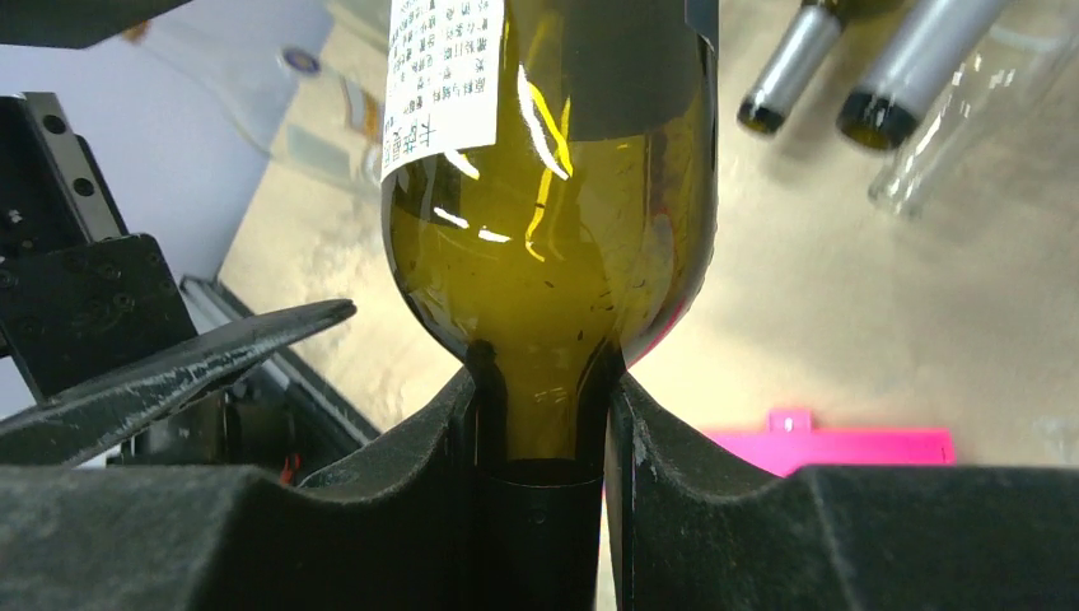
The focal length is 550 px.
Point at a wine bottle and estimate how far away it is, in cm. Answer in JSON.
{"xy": [260, 77], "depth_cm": 39.3}
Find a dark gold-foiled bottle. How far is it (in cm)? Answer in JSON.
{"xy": [549, 225], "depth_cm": 9.8}
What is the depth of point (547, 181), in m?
0.097
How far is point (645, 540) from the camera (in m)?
0.082
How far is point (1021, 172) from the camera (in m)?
0.299
